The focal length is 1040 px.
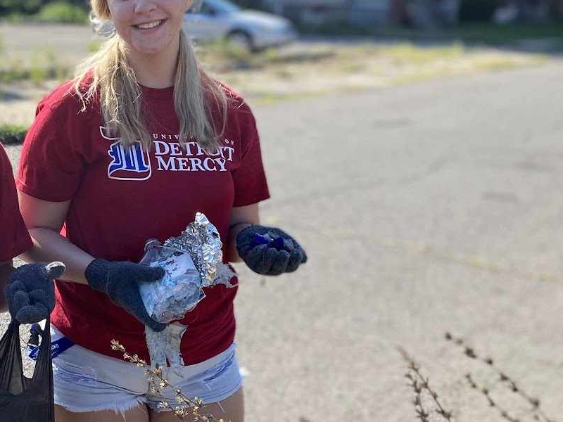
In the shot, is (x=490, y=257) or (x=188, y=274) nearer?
(x=188, y=274)

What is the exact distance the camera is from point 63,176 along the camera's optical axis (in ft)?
7.96

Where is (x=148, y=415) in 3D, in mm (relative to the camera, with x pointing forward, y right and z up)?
(2541, -331, -508)

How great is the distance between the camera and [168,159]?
2.49m

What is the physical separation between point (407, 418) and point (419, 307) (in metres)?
1.74

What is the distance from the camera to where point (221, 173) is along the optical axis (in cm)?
258

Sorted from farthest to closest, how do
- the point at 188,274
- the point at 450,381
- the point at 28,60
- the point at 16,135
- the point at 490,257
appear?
the point at 28,60 → the point at 490,257 → the point at 450,381 → the point at 16,135 → the point at 188,274

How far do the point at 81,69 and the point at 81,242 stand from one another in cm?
42

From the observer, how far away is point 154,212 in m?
2.49

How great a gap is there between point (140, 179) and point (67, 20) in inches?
1335

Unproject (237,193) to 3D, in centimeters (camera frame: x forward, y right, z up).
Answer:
(272, -12, 4)

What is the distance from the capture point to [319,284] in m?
6.61

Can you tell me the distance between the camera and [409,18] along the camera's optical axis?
1608 inches

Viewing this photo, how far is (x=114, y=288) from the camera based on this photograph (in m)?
2.31

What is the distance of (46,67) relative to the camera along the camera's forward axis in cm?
1663

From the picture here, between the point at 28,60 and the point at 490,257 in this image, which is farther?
the point at 28,60

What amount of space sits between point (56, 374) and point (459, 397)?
9.35ft

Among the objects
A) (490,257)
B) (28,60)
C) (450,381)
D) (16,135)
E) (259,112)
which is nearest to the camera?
(16,135)

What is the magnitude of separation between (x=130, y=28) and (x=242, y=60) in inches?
759

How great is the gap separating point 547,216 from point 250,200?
268 inches

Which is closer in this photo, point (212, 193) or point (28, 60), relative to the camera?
point (212, 193)

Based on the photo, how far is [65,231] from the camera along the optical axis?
2.59 meters

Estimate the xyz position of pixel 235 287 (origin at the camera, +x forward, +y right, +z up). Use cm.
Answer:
(267, -12, -20)
